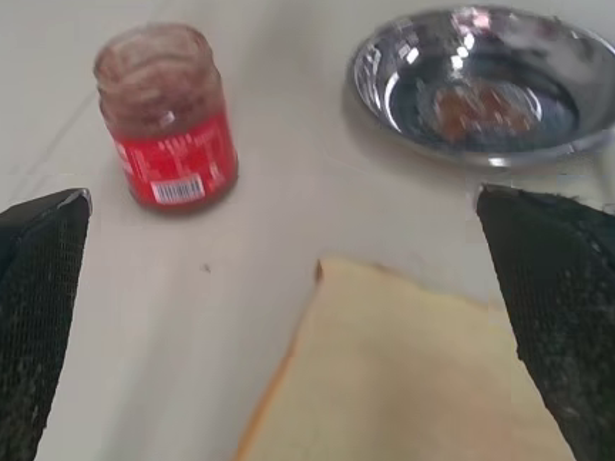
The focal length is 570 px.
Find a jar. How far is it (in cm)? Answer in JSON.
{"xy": [160, 80], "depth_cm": 23.4}
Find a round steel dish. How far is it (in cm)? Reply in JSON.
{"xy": [480, 84], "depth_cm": 30.6}
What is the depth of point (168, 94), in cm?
23.5
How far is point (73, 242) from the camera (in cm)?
9.1
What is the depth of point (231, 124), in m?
0.313
